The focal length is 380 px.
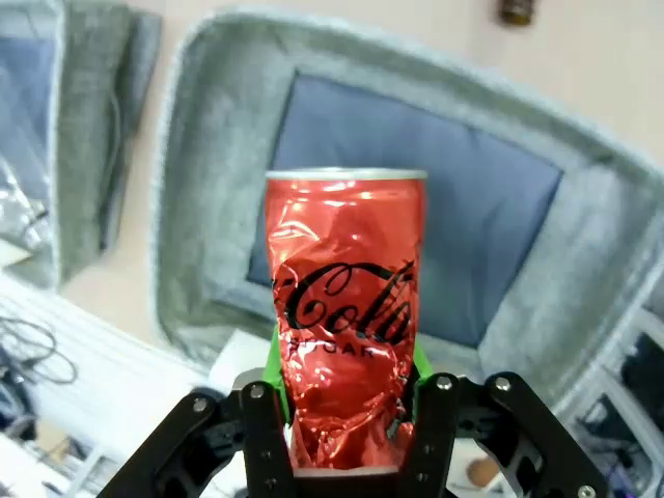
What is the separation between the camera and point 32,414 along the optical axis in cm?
62.9

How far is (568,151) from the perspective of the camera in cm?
22.0

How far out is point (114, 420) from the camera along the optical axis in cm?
59.0

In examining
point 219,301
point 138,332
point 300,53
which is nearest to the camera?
point 300,53

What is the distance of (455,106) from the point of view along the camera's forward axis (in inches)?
8.90

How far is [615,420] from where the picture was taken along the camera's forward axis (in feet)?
3.314

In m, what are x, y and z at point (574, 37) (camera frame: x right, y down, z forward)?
(0.185, -0.167, 0.211)

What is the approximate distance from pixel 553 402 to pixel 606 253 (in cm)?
10.9

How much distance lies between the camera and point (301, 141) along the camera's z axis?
0.258m

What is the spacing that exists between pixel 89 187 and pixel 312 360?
0.751 ft

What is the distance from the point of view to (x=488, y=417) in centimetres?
9.9

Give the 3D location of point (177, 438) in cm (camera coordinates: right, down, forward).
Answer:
(-4.1, 4.9, 8.7)

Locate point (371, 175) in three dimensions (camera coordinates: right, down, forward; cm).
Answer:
(1.0, -2.1, 9.8)

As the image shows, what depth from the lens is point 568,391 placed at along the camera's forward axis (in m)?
0.211

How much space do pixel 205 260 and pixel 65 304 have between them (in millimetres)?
413

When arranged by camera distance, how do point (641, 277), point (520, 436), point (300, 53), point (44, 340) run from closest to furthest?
point (520, 436) < point (641, 277) < point (300, 53) < point (44, 340)

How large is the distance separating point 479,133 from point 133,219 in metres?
0.285

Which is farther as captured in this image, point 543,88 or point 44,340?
point 44,340

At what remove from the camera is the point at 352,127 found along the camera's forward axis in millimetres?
250

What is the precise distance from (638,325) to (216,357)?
1.371 metres

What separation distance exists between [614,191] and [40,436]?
1.129 meters

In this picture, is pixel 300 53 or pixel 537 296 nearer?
pixel 300 53

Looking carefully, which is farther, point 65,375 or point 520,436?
point 65,375
